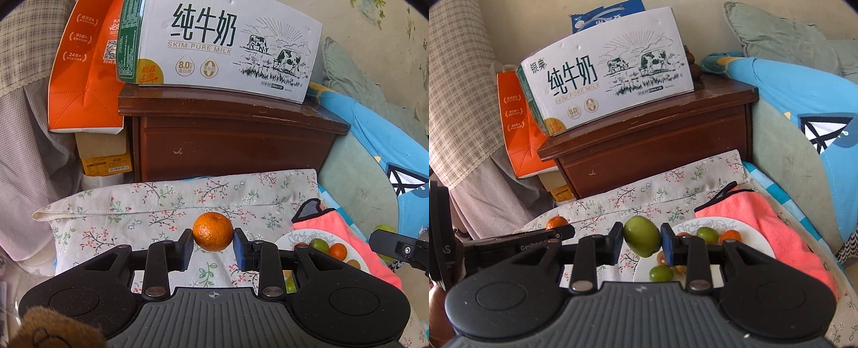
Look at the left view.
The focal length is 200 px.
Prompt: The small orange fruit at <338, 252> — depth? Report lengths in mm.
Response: About 260 millimetres.

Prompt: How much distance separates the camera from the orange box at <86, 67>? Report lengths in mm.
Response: About 286 millimetres.

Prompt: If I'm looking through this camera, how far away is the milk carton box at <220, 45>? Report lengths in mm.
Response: About 273 millimetres.

